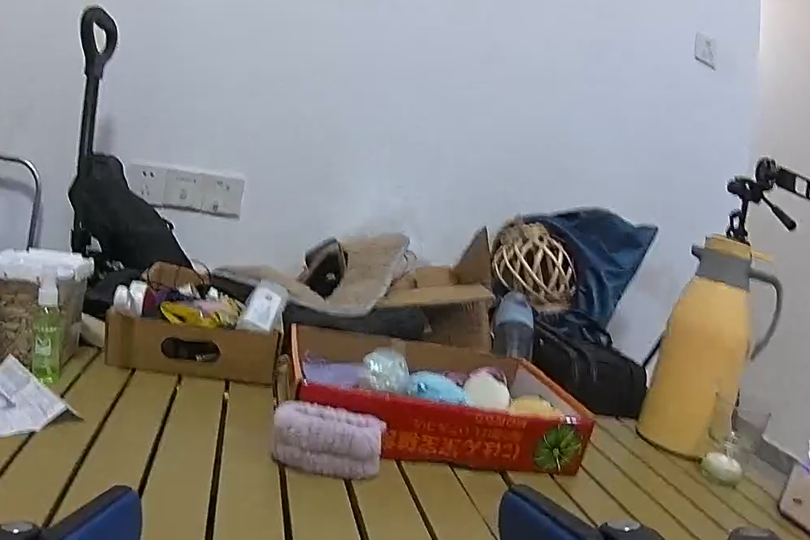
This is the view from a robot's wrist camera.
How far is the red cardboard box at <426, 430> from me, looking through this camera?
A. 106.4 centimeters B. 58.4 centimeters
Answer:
B
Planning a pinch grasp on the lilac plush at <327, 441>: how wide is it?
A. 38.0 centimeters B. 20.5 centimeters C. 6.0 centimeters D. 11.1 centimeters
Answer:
C
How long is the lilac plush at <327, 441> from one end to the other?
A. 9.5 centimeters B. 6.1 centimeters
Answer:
A
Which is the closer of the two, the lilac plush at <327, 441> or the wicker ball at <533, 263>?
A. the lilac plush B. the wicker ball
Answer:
A
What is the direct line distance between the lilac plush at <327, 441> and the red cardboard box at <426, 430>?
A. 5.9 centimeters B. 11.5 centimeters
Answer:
B
